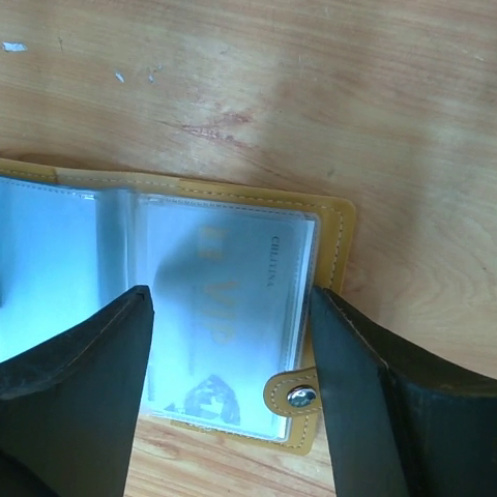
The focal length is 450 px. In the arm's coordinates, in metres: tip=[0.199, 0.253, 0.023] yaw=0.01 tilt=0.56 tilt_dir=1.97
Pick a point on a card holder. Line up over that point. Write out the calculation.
Card holder: at (76, 232)
Where the gripper would land: (219, 289)
Offset right in the picture ≈ -0.052 m
Offset up in the picture ≈ 0.019 m
Picture right, in the arm's axes = (cos(yaw), sin(yaw)) = (cos(0.01), sin(0.01)) = (1.000, 0.010)
Picture up, in the arm's axes = (-sin(yaw), cos(yaw)) = (-0.010, 1.000)
Move = offset right × picture right + offset up × picture up = -0.052 × (1.000, 0.010) + 0.019 × (-0.010, 1.000) = (-0.052, 0.018) m
Goal = tip + move = (0.199, 0.253) + (-0.052, 0.018) = (0.147, 0.271) m
Distance to move = √((-0.052)² + 0.018²) = 0.055 m
Lined up before moving (within 0.02 m)? 0.055 ≥ 0.02, so no
